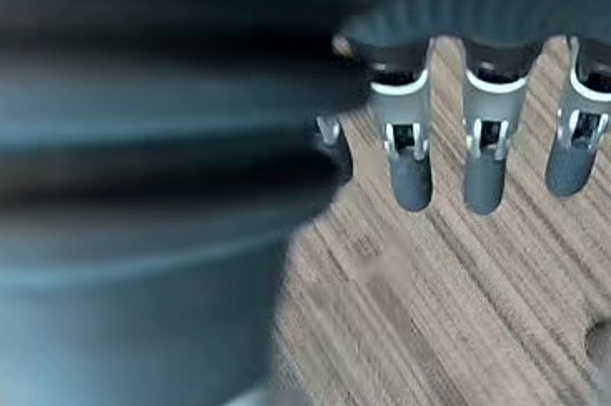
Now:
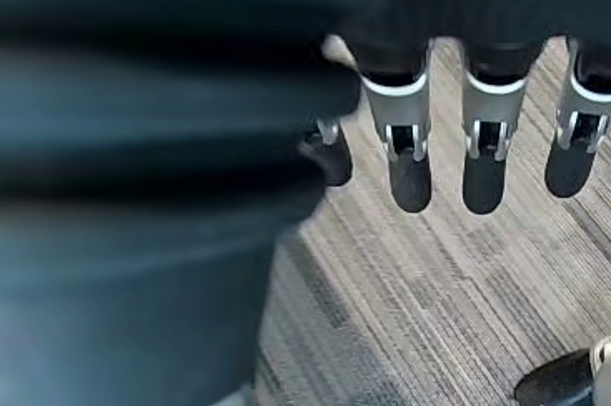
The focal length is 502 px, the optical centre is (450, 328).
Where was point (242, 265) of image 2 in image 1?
on the gripper
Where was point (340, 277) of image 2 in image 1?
hidden
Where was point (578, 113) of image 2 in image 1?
on the gripper
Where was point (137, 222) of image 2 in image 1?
on the gripper
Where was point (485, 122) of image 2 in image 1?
on the gripper
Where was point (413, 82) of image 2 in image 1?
on the gripper
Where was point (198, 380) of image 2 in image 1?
on the gripper
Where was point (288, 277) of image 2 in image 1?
hidden
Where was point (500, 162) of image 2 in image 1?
on the gripper
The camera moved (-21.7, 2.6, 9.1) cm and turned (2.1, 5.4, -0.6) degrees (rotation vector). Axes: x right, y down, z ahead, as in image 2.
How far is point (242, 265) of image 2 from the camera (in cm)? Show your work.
In image 1: it moves with the camera, so can't triangulate
Depth ≈ 6.2 cm
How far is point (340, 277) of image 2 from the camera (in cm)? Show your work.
In image 1: hidden, so can't triangulate
Depth ≈ 60.5 cm
